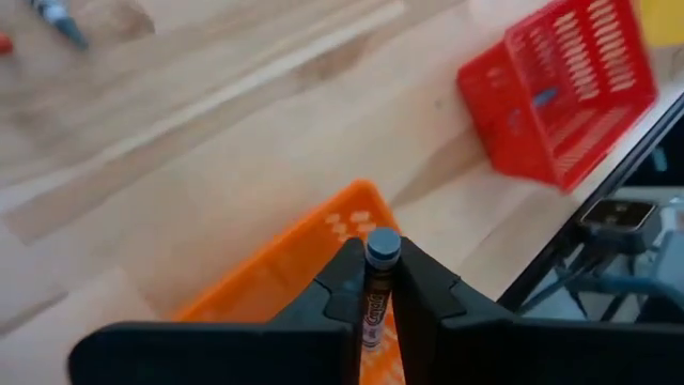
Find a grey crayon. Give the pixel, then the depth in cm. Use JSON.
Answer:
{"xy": [376, 280], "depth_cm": 9.0}

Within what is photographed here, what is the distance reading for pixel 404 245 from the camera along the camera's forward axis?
0.312ft

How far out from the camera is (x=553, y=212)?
1.029ft

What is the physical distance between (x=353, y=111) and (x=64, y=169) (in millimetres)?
153

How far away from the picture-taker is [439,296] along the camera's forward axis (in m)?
0.067

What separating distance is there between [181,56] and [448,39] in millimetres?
184

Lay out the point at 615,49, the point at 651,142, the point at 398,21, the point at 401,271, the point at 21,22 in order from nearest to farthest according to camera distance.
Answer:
the point at 401,271, the point at 21,22, the point at 398,21, the point at 615,49, the point at 651,142

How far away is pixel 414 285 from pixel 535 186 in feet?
0.910

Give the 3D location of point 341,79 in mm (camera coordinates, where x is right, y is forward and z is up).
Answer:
(-2, 216, 72)

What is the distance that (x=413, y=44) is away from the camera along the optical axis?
240 millimetres

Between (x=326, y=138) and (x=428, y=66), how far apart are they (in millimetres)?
97

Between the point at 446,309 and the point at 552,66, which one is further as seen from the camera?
the point at 552,66

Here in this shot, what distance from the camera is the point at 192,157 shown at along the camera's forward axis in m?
0.178

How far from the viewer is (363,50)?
0.729 ft

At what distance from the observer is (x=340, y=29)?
0.214 m

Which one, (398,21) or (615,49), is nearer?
(398,21)

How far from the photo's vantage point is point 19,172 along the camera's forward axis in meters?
0.148

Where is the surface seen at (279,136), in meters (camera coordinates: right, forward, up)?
(-0.037, 0.199, 0.034)
